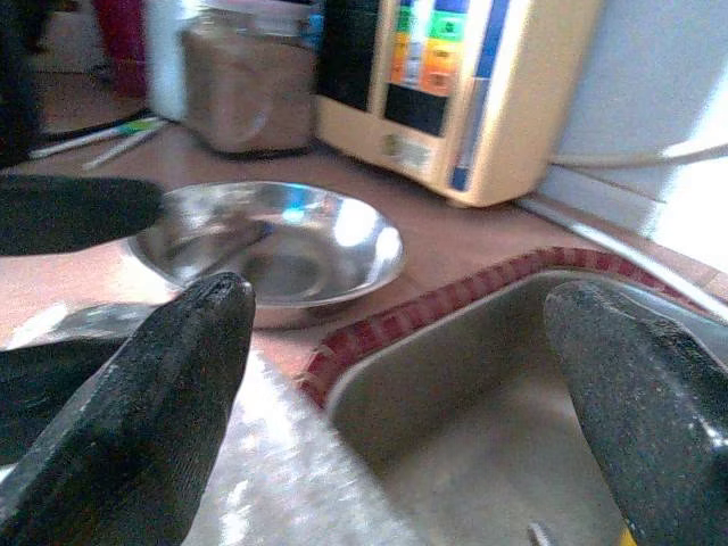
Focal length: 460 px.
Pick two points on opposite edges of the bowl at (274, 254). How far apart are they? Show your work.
Physical span ≈ 14.7 cm
Opposite edges: (133, 254), (403, 254)
Span in pixels = 403 - 133 = 270 px
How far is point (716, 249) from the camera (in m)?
0.39
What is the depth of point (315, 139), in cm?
49.0
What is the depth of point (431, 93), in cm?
36.7
